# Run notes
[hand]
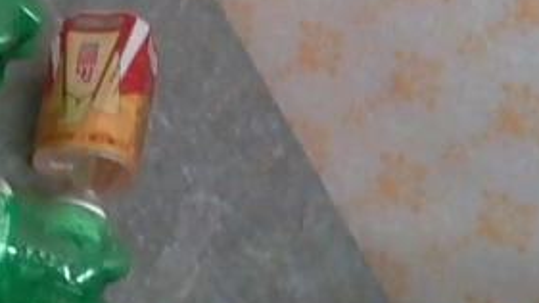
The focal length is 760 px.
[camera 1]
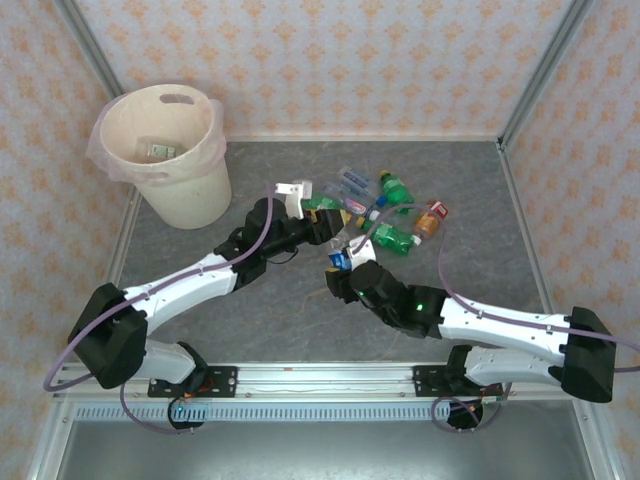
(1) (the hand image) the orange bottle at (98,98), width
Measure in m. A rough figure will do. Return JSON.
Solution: {"result_m": 0.06}
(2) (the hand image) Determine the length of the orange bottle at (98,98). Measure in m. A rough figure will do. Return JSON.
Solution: {"result_m": 0.10}
